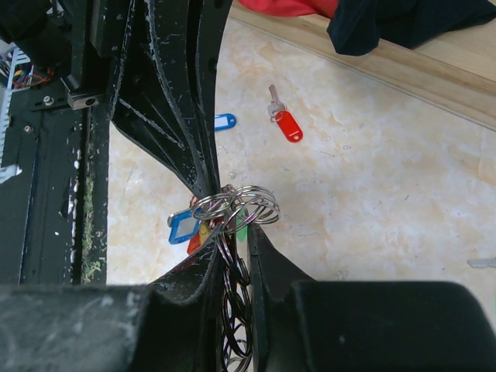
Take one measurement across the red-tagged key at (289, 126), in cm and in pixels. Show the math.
True size ≈ 4.9 cm
Opposite edges: (279, 111), (299, 141)
Size in the image = sqrt((299 - 279)^2 + (141 - 111)^2) = 36 px
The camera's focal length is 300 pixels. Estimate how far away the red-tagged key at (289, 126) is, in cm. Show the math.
Distance = focal length * true size / size in the image = 300 * 4.9 / 36 = 40.8 cm
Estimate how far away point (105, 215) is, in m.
0.396
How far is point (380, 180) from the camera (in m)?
0.359
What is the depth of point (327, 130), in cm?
38.9
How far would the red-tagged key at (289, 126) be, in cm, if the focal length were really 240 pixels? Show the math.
Distance = focal length * true size / size in the image = 240 * 4.9 / 36 = 32.7 cm
